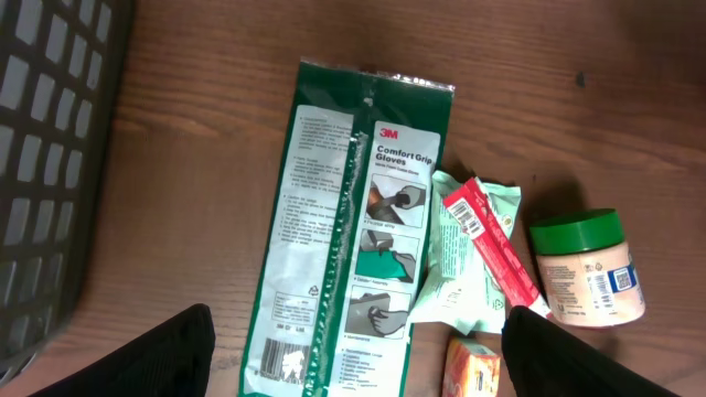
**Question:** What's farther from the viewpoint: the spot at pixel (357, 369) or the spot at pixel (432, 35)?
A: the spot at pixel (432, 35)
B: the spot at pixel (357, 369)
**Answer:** A: the spot at pixel (432, 35)

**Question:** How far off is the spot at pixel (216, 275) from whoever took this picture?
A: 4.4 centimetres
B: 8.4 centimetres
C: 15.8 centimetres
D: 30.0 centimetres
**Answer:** D: 30.0 centimetres

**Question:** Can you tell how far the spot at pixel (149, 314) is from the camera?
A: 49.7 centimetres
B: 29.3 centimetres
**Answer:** B: 29.3 centimetres

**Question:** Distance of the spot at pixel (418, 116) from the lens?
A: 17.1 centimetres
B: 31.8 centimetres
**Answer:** B: 31.8 centimetres

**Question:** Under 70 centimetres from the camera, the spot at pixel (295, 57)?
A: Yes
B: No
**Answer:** A: Yes

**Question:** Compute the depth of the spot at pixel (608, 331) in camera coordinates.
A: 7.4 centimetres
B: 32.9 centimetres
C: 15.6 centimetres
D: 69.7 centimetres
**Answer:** B: 32.9 centimetres

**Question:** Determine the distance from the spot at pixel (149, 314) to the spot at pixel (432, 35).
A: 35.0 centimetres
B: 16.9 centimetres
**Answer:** A: 35.0 centimetres

